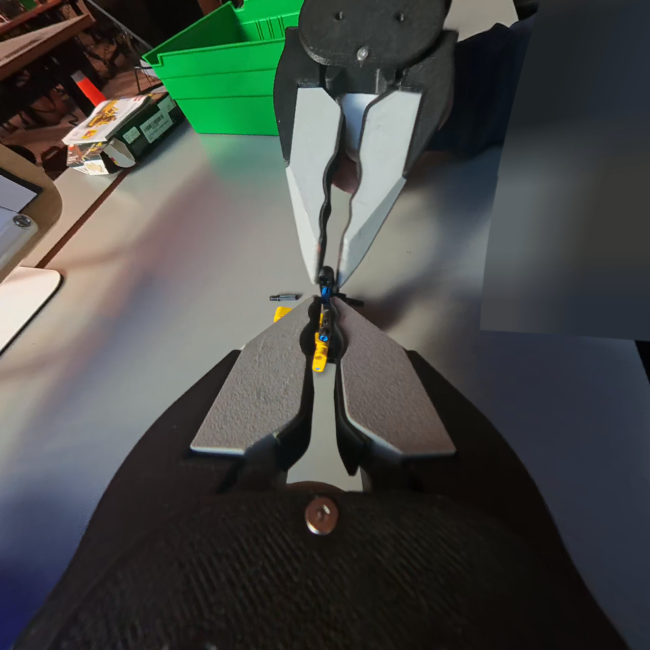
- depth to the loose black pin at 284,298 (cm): 23.8
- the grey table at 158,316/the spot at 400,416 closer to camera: spot at 400,416
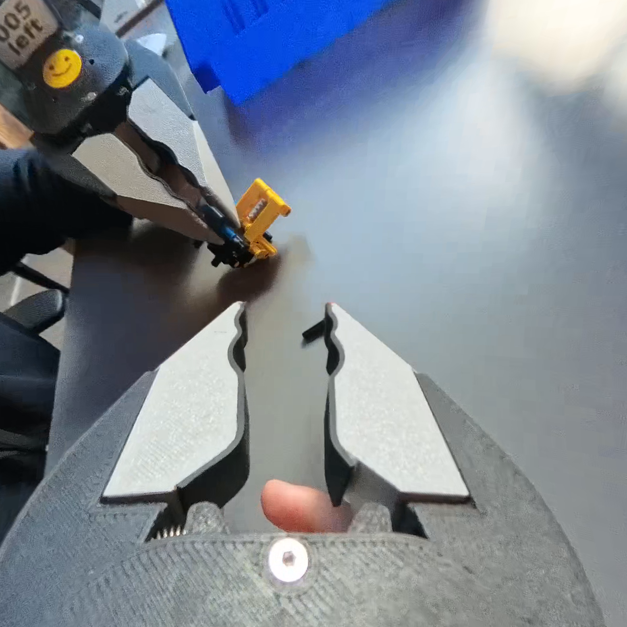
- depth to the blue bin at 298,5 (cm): 30.6
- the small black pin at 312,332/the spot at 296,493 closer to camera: spot at 296,493
